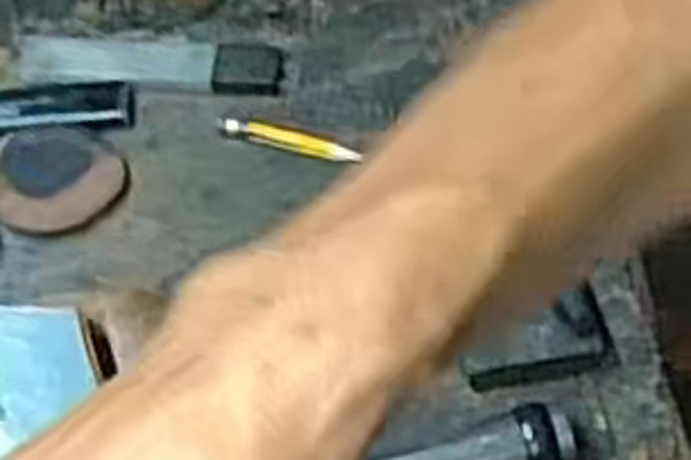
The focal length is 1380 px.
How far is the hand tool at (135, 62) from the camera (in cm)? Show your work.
Opposite edges: (17, 54), (285, 71)
Real size parallel to the image plane ≈ 11.5 cm
Apparent size = √((285 − 17)² + (71 − 54)²) = 269 px
Distance = focal length × real size ÷ apparent size = 1380 × 11.5 ÷ 269 = 59.0 cm
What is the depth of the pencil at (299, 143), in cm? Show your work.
Opposite edges: (220, 121), (360, 158)
Real size parallel to the image plane ≈ 6.0 cm
Apparent size = √((360 − 220)² + (158 − 121)²) = 145 px
Distance = focal length × real size ÷ apparent size = 1380 × 6.0 ÷ 145 = 57.1 cm
